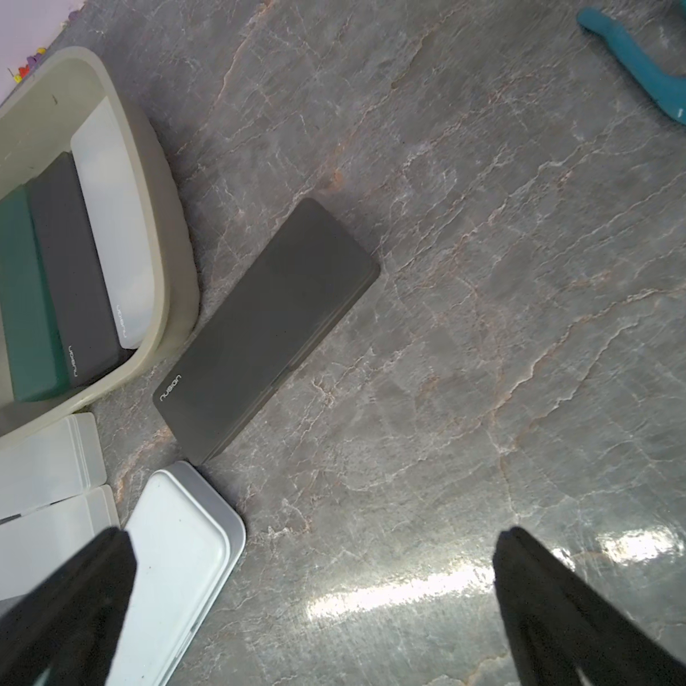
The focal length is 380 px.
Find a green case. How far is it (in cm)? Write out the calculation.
Pixel: (34, 346)
Edges: (10, 192), (42, 399)
Span in pixels = sqrt((42 - 10)^2 + (399 - 192)^2) = 209 px
Physical span ≈ 19.2 cm
Depth = focal length * physical span / span in pixels = 380 * 19.2 / 209 = 34.9 cm
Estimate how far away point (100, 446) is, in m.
0.367
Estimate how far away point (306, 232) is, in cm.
25.6
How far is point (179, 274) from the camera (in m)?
0.288
